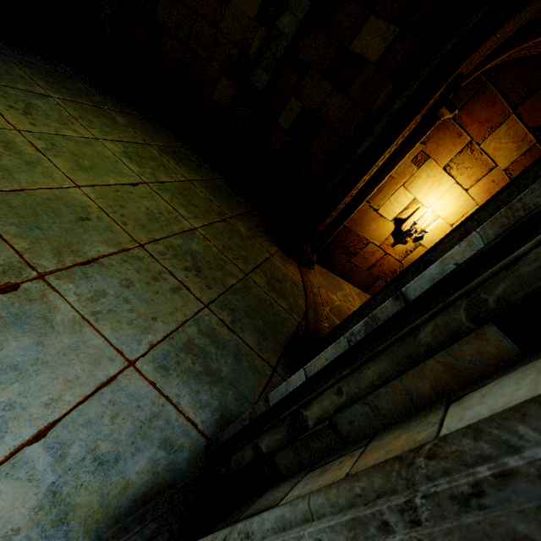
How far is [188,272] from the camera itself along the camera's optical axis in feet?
11.6

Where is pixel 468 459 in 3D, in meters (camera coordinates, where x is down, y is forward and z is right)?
(0.34, 0.49, 0.36)

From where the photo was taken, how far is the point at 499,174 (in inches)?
206

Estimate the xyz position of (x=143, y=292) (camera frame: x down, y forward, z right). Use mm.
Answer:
(240, 2898, -1363)

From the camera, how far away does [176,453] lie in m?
2.06

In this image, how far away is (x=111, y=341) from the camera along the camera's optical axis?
7.73 ft

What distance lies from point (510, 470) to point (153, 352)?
2.58 m

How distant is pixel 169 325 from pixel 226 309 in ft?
2.70

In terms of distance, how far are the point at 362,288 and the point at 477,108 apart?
13.5 feet

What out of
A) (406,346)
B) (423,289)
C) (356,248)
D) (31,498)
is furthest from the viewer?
(356,248)

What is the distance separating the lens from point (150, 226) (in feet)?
12.2

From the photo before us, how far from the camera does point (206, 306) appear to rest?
330cm

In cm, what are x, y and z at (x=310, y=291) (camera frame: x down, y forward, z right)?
(39, 510, 76)

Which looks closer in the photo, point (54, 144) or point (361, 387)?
point (361, 387)

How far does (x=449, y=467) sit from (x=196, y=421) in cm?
224

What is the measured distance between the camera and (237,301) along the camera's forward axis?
12.1 ft

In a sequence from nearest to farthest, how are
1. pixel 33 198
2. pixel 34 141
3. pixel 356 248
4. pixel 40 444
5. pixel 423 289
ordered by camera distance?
pixel 423 289, pixel 40 444, pixel 33 198, pixel 34 141, pixel 356 248

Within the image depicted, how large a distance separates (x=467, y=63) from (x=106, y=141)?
572 centimetres

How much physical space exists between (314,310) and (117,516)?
3742 millimetres

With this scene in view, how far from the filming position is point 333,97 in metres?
5.70

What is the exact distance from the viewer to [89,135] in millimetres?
4402

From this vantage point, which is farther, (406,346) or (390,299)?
(390,299)

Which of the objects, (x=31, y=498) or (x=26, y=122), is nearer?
(x=31, y=498)
